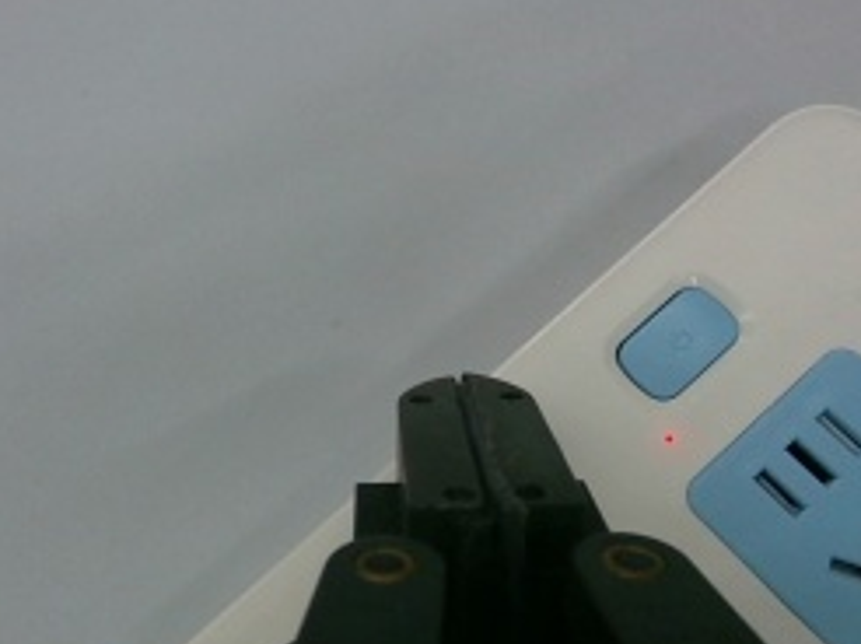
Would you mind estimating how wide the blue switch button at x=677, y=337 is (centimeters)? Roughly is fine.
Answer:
About 1 cm across.
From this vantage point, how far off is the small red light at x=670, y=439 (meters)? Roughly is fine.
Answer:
The depth is 0.11 m.
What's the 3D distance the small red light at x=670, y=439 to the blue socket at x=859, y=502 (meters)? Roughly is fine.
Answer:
My estimate is 0.03 m.
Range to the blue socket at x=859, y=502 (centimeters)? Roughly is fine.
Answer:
About 11 cm from the camera.
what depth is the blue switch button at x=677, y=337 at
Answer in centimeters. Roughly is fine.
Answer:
About 12 cm.
